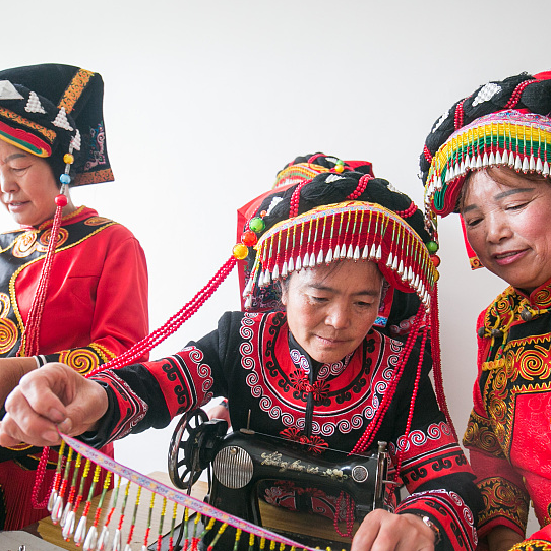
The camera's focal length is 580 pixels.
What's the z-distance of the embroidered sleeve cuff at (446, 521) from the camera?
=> around 66.3 cm
